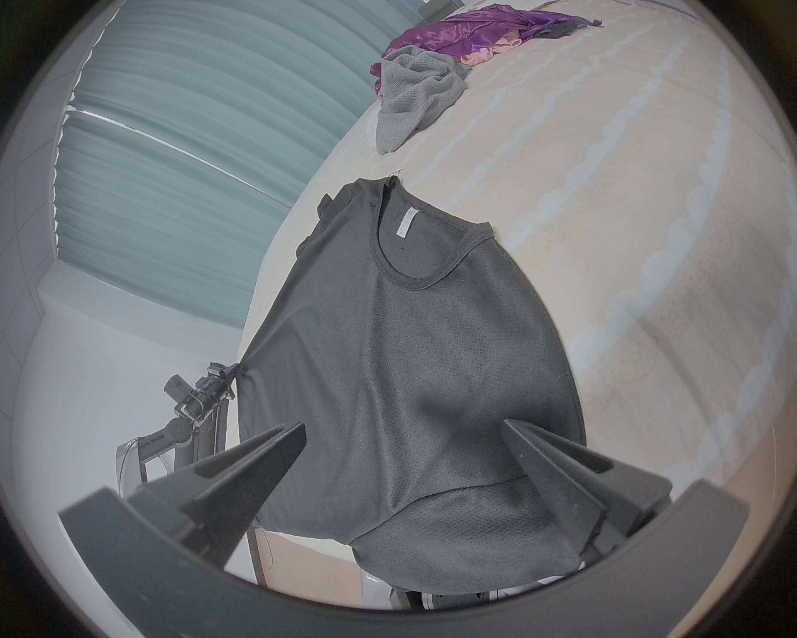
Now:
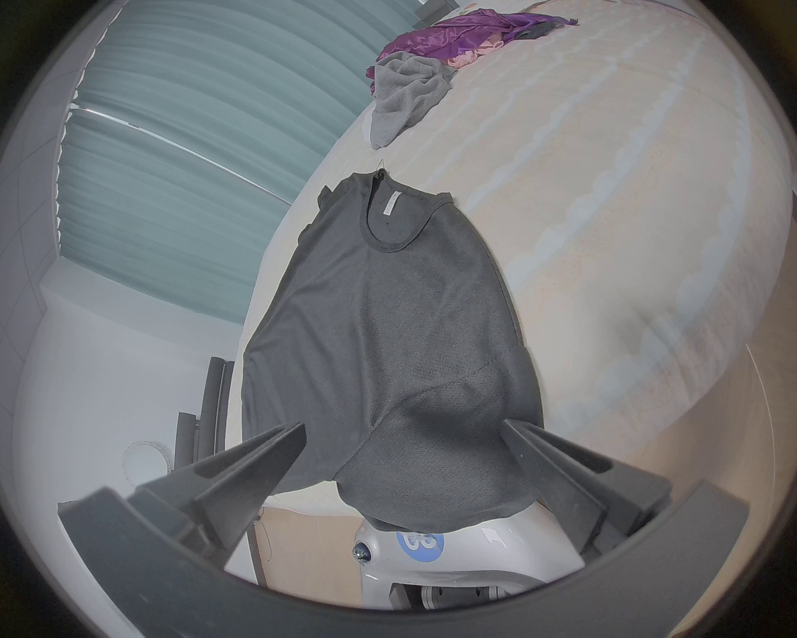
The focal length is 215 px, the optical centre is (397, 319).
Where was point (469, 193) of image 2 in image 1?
[511, 224]
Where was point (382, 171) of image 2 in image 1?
[394, 179]
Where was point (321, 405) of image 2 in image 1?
[328, 458]
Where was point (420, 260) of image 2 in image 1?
[451, 309]
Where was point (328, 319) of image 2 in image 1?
[333, 359]
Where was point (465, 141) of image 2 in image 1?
[497, 151]
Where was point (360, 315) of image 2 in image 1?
[373, 366]
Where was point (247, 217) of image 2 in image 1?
[246, 220]
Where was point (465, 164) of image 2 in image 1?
[502, 182]
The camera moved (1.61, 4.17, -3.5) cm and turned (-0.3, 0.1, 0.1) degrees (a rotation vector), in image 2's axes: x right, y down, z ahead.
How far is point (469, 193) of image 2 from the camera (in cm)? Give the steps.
Same point in image 1: (511, 224)
Lens distortion: too large to triangulate
Estimated depth ≈ 16.2 cm
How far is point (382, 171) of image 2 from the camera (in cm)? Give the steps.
Same point in image 1: (394, 179)
Lens distortion: too large to triangulate
Estimated depth ≈ 28.1 cm
